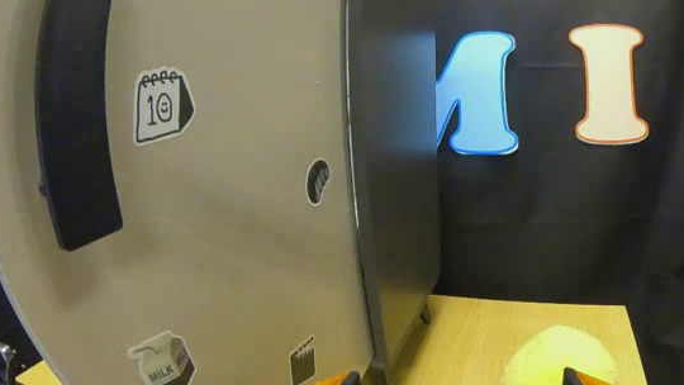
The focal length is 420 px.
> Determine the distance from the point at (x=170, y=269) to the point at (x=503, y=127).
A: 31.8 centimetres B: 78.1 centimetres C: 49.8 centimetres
B
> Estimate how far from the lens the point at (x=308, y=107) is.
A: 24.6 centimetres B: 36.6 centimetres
B
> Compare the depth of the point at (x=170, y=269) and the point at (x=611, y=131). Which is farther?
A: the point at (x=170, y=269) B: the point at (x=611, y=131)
B
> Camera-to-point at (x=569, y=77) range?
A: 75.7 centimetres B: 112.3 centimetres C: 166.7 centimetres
A
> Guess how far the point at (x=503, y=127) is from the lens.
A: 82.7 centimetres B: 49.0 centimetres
A
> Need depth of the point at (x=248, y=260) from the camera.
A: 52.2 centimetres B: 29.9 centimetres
B
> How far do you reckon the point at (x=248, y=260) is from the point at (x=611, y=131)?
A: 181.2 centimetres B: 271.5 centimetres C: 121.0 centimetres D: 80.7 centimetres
D
